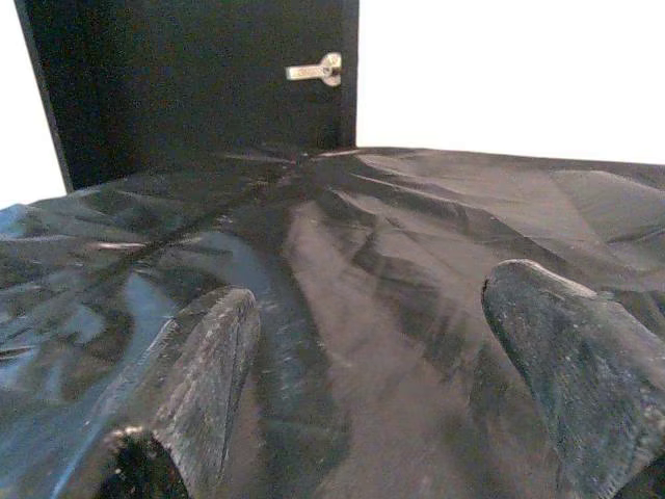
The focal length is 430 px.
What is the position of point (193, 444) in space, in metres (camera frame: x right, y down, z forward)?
(-0.022, 0.030, 0.065)

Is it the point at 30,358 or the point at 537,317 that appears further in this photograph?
the point at 30,358

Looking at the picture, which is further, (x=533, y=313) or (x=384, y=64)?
(x=384, y=64)

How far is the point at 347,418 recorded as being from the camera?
0.512 feet

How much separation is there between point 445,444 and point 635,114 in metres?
0.700

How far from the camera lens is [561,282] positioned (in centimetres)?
8.4

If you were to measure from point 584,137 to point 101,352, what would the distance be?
2.404ft

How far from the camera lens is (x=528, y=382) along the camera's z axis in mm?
86

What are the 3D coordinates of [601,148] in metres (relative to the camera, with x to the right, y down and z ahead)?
(0.419, -0.162, 0.665)

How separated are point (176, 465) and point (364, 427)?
0.103 meters

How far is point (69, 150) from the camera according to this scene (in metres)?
0.968

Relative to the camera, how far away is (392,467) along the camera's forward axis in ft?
0.456

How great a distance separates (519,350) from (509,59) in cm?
71.1

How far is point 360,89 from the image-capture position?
2.530 ft

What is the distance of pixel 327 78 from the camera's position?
32.88 inches

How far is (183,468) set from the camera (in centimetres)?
6.3

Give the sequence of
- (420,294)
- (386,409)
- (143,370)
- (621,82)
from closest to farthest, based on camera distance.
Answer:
1. (143,370)
2. (386,409)
3. (420,294)
4. (621,82)

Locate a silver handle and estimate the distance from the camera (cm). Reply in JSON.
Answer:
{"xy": [317, 70], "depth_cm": 83.5}
